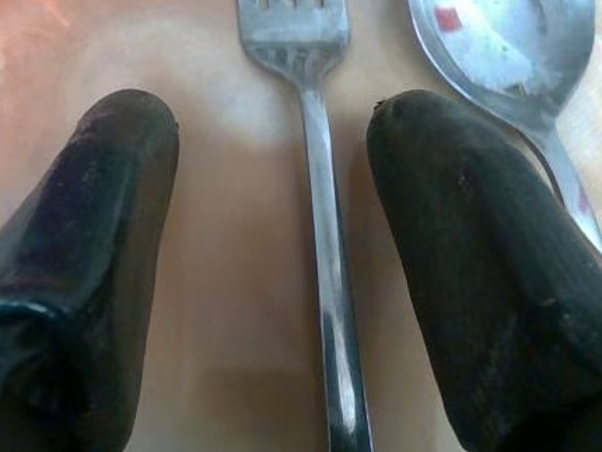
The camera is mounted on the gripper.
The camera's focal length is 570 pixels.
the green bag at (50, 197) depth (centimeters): Can't see any green bag.
can see the fork: Yes.
depth of point (213, 88) (centimeters): 11.4
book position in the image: No book visible.
